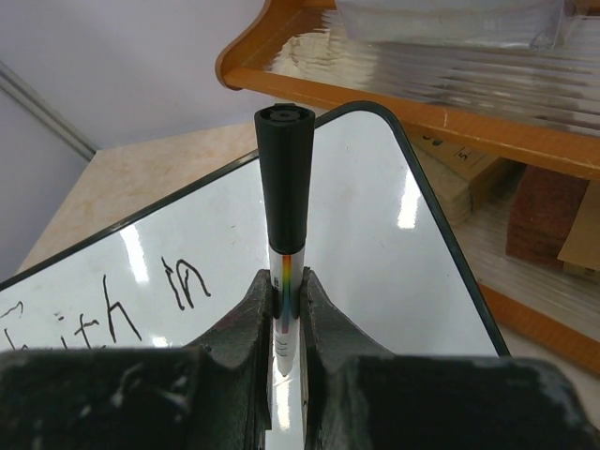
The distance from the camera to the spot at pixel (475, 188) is 30.7 centimetres.
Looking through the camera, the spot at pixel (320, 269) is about 21.8 centimetres away.
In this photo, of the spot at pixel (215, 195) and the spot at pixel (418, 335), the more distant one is the spot at pixel (215, 195).
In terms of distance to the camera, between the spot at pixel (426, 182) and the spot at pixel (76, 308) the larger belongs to the spot at pixel (76, 308).
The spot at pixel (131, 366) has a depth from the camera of 3.3 centimetres.
